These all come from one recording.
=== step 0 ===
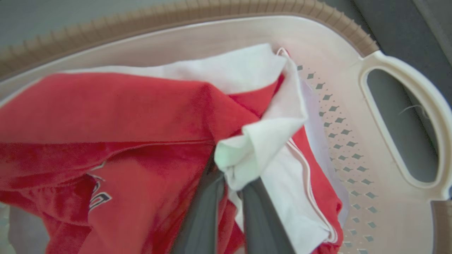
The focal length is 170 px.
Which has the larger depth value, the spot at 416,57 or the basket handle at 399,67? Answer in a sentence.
The spot at 416,57 is the more distant one.
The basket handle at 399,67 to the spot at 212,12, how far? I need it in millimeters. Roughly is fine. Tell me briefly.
Around 132 mm.
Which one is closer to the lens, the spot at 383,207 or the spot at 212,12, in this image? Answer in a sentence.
I'd say the spot at 212,12.
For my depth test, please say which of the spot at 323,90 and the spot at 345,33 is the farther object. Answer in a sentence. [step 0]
It would be the spot at 323,90.
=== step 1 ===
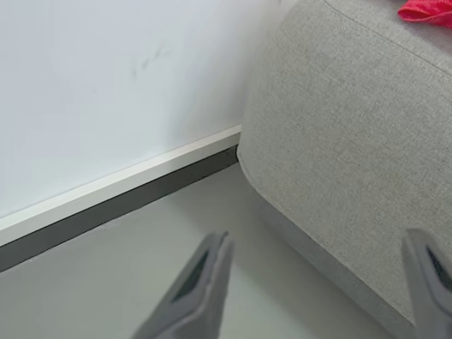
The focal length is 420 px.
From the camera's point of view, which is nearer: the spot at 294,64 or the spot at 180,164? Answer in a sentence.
The spot at 294,64 is nearer the lens.
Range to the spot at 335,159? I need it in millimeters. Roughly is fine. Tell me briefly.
Roughly 392 mm from the viewpoint.
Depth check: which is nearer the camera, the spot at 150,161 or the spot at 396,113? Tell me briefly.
the spot at 396,113
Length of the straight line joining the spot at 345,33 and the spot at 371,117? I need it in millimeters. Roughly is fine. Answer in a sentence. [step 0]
My estimate is 69 mm.
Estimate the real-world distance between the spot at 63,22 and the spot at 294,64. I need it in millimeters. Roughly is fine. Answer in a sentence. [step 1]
I get 208 mm.
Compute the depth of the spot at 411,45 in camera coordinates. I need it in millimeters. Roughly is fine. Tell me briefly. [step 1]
338 mm, roughly.
